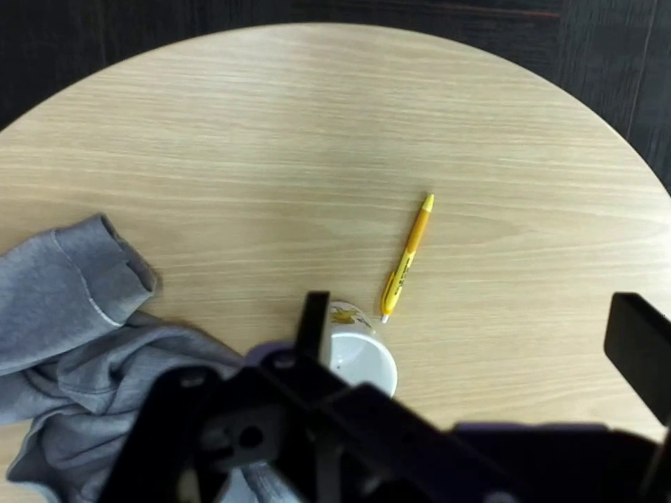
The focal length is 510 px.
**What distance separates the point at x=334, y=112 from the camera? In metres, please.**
Approximately 0.446 metres

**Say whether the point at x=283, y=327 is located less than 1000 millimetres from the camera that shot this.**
Yes

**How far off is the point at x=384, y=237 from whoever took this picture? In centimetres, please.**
Approximately 49.0 centimetres

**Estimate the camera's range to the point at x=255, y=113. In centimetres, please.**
Approximately 44.1 centimetres

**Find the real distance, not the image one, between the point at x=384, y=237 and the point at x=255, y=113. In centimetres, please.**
Approximately 16.2 centimetres

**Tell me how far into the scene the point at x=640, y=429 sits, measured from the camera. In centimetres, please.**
Approximately 60.3 centimetres

